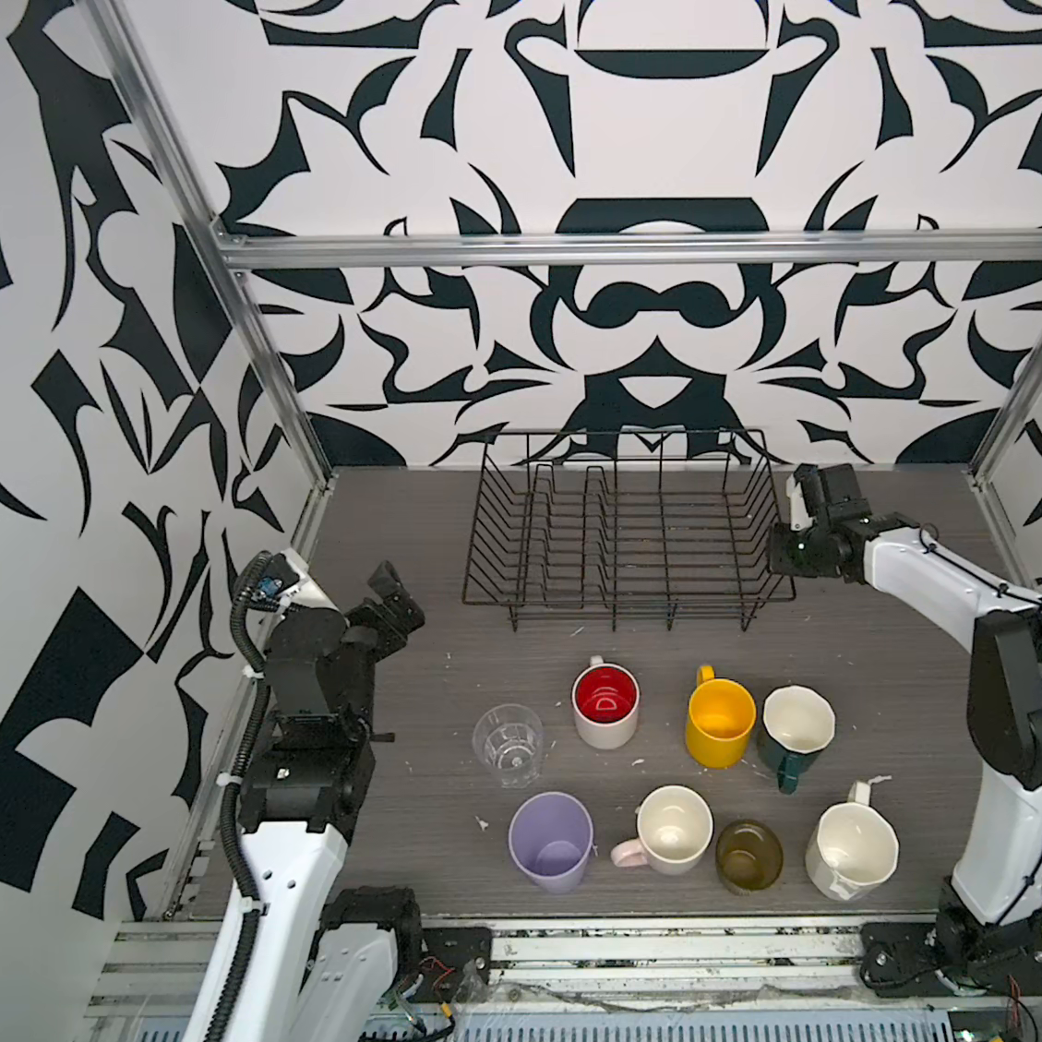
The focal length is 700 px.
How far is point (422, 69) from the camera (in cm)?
80.4
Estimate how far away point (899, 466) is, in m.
1.276
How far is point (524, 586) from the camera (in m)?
1.017
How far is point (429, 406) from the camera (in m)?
1.188
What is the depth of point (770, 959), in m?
0.763
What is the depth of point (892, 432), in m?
1.223
